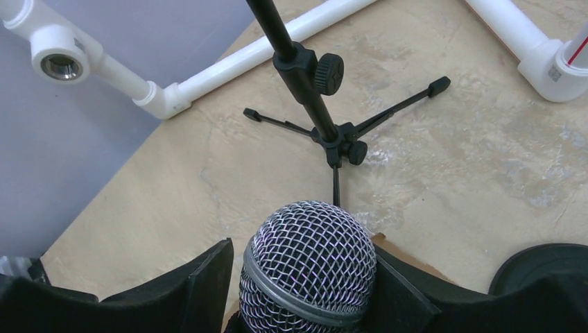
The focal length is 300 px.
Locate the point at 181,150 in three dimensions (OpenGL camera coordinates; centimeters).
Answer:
(-14.6, 2.5, -37.1)

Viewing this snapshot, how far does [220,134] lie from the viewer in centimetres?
36.0

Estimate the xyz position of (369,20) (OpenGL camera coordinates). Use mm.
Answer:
(81, 172, -345)

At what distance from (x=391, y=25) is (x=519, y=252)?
0.257 meters

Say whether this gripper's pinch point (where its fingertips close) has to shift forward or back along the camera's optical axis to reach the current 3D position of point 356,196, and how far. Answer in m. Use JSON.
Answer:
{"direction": "forward", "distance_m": 0.140}

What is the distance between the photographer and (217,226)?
322mm

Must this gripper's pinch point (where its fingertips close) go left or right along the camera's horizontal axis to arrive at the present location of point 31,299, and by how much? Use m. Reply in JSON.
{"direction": "left", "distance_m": 0.029}

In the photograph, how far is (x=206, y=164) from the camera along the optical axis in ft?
1.155

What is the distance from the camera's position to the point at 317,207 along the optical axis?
11.0 centimetres

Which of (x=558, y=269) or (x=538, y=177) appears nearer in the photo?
(x=558, y=269)

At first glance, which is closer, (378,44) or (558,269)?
(558,269)

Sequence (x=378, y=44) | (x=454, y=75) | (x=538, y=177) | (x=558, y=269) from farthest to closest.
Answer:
(x=378, y=44)
(x=454, y=75)
(x=538, y=177)
(x=558, y=269)

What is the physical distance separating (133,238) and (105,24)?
0.786ft

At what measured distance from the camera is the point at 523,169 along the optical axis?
0.249m

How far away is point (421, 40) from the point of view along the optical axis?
0.317m

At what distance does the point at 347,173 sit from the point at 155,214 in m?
0.229

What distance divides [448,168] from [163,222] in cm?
30.6

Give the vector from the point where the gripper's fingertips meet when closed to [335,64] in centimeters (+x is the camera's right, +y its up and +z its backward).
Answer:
(2.2, 9.2, -1.5)

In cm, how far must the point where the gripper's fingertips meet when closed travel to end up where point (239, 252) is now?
17.6

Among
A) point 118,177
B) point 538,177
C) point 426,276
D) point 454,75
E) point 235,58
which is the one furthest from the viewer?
point 118,177

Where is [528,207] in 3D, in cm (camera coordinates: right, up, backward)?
(18.5, -3.0, -24.0)

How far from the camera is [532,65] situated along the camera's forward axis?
252mm

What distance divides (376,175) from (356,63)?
13.1cm

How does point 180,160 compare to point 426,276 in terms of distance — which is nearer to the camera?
point 426,276

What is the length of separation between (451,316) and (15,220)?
511 mm

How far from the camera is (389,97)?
0.308 meters

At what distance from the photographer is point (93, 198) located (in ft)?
1.410
